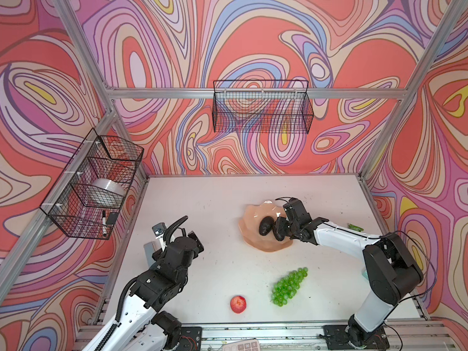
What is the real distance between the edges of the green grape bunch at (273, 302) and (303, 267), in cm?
18.6
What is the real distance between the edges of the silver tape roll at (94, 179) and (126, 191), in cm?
10.7
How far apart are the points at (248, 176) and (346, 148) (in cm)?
52.6
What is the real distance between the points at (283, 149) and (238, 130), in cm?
25.1
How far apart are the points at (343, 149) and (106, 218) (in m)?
1.092
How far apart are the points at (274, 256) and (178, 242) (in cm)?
48.8
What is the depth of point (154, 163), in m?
1.204
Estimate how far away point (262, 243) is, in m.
0.959
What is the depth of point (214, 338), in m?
0.762
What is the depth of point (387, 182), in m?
1.089
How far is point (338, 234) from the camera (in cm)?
60.3
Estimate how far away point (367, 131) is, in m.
1.096
